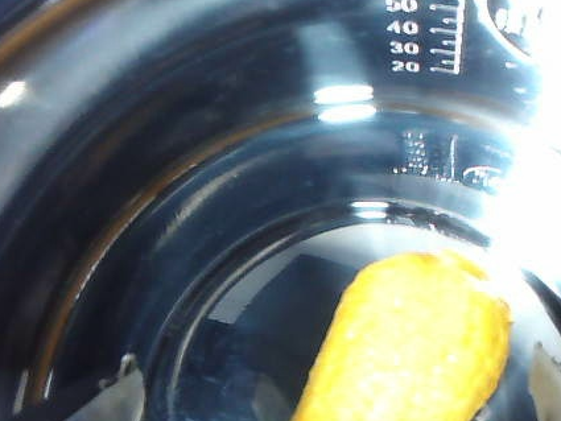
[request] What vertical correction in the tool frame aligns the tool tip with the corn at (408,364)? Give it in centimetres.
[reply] up 0.9
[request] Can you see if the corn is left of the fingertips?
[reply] no
